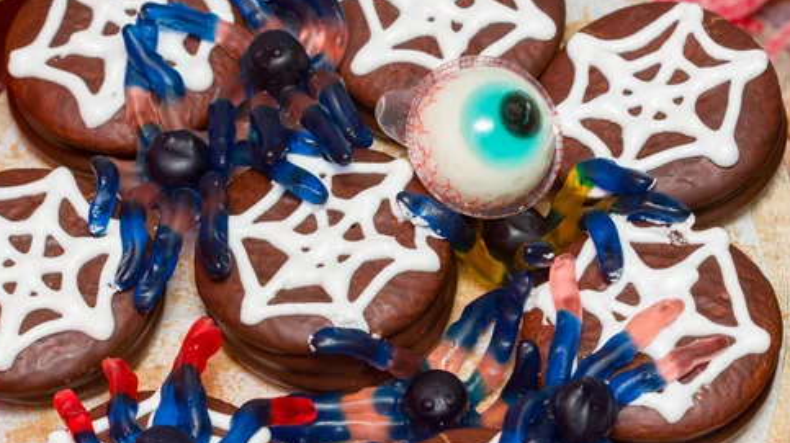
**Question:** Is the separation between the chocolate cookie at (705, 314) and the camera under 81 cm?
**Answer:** yes

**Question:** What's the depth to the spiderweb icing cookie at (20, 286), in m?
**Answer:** about 0.577 m

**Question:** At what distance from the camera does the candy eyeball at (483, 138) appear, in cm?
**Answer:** about 56.4 cm

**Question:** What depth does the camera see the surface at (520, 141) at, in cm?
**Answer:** about 56.5 cm

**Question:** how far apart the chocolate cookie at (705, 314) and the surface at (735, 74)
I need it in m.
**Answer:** about 0.077 m

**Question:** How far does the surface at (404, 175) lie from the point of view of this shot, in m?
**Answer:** about 0.594 m

